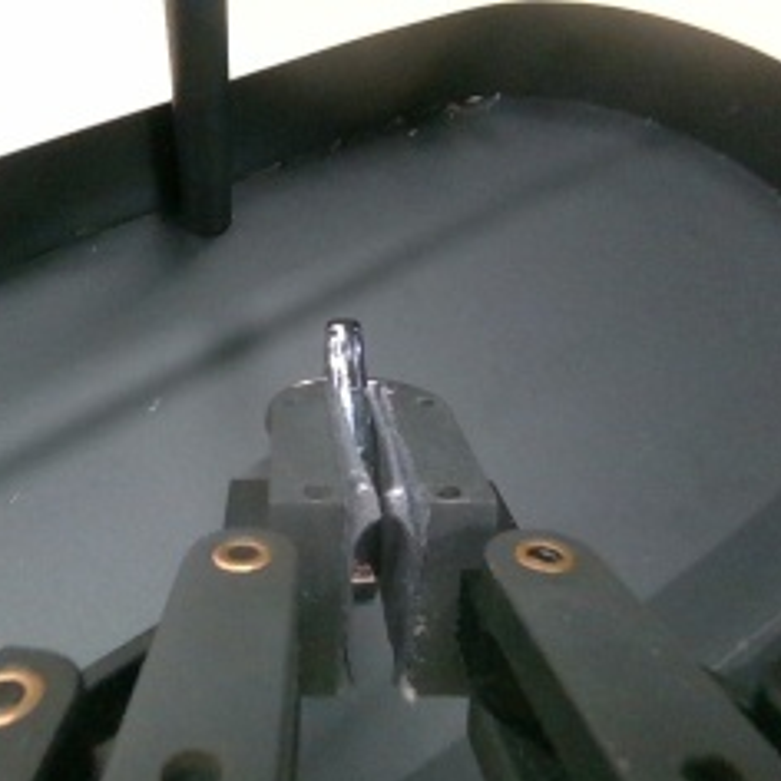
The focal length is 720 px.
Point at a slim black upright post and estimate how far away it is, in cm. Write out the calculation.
Location: (196, 114)
Edges: (172, 119), (225, 118)
Apparent size = √((225 − 172)² + (119 − 118)²) = 53 px
True size ≈ 1.1 cm
Depth = focal length × true size / apparent size = 720 × 1.1 / 53 = 14.9 cm
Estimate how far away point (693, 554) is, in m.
0.14
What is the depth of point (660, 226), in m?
0.19
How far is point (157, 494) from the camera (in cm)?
14.2
